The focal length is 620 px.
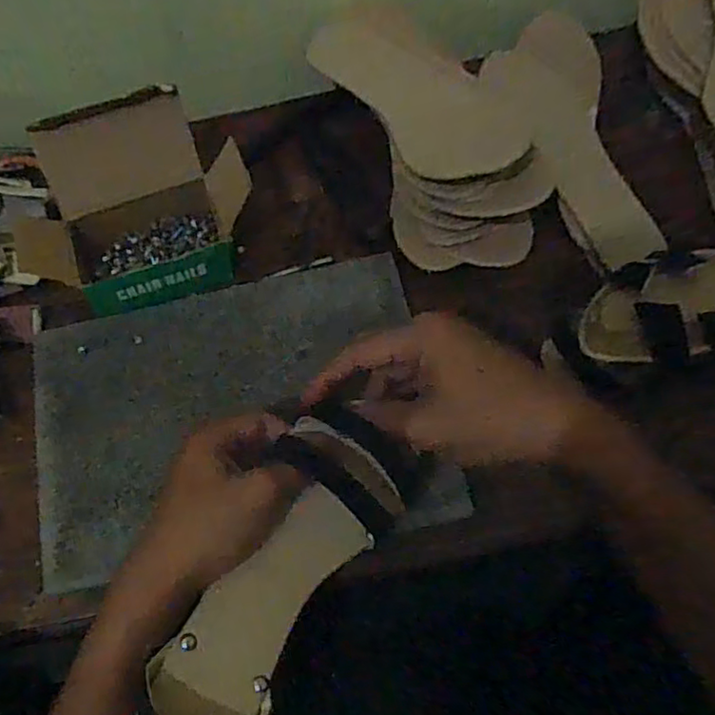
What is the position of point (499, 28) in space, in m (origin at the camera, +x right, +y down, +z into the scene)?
(0.113, -0.274, 0.623)

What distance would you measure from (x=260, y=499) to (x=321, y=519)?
59 mm

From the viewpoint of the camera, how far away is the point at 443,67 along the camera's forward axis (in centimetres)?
62.8

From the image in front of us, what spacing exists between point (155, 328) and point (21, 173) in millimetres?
191

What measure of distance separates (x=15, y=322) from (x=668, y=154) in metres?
0.56

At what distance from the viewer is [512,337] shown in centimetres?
51.8

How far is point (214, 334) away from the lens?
0.48 metres

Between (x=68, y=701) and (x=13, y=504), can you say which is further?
(x=13, y=504)

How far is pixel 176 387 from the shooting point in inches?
17.83

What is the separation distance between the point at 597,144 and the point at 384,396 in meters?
0.35

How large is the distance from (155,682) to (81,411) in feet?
0.75

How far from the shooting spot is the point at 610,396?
1.460 feet

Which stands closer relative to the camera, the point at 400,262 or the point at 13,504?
the point at 13,504

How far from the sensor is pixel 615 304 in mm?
452

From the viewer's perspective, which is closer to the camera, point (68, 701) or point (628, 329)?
point (68, 701)

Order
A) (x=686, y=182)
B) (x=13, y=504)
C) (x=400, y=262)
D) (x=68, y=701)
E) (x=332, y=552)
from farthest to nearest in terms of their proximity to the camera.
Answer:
(x=686, y=182)
(x=400, y=262)
(x=13, y=504)
(x=332, y=552)
(x=68, y=701)

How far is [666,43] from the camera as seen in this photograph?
57.4 centimetres

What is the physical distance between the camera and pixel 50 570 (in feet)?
1.25

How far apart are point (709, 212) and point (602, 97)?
0.440 ft

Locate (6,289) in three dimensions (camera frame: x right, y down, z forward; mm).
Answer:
(-294, -52, 493)

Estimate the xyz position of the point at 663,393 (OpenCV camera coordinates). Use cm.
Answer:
(18.9, 3.0, 43.5)

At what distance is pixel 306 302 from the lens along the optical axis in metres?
0.50

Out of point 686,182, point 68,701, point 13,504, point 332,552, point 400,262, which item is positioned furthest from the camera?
point 686,182
